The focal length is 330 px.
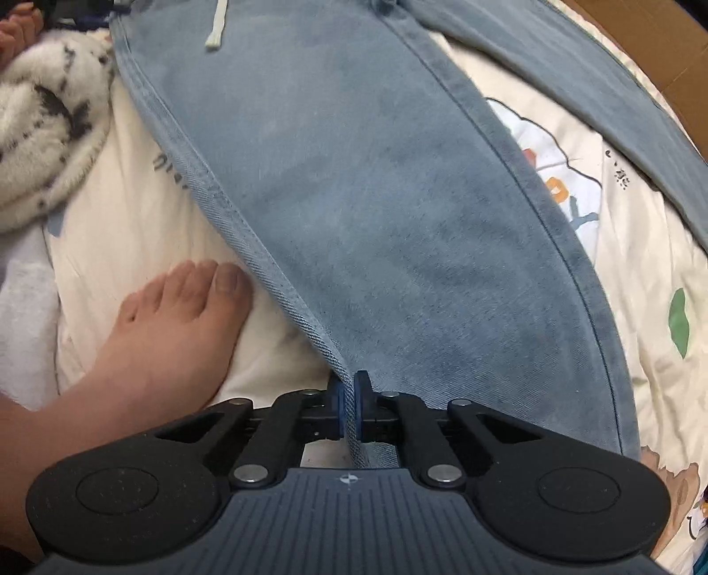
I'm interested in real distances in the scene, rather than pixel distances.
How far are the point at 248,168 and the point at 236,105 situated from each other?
0.214 feet

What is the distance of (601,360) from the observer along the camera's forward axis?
182mm

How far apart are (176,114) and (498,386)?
313 millimetres

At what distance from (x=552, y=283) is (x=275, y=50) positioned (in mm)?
295

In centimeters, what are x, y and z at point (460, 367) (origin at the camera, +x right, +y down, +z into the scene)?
(6.8, 4.0, 18.4)

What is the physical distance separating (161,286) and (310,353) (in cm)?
11.1

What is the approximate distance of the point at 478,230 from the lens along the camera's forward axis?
19.7 centimetres

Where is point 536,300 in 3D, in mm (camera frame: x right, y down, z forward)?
(123, -1, 188)

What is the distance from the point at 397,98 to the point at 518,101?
12.2 centimetres

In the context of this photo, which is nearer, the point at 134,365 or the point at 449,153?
the point at 134,365

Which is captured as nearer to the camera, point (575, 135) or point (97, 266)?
point (97, 266)

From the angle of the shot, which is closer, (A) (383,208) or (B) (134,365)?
(B) (134,365)

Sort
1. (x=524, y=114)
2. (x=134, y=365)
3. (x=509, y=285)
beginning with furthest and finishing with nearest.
(x=524, y=114) → (x=509, y=285) → (x=134, y=365)

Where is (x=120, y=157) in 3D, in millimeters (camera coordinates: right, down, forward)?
(-189, -120, 205)

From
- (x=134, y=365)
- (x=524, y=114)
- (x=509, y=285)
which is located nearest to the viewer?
(x=134, y=365)

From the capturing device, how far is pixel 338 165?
20.4 cm

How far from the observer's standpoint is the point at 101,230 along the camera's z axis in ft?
0.647

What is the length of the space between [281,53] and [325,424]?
29.0 cm

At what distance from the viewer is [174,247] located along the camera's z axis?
20.1 centimetres

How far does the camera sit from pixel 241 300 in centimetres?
19.6

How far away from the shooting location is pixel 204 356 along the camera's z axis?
0.176 m

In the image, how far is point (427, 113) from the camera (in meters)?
0.214

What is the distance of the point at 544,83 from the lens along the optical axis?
0.227 metres
